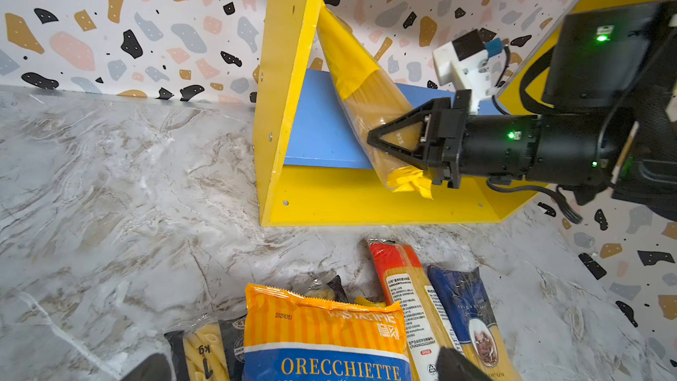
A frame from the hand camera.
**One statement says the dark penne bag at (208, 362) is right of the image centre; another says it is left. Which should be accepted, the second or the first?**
the second

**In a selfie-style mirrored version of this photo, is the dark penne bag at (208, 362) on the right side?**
yes

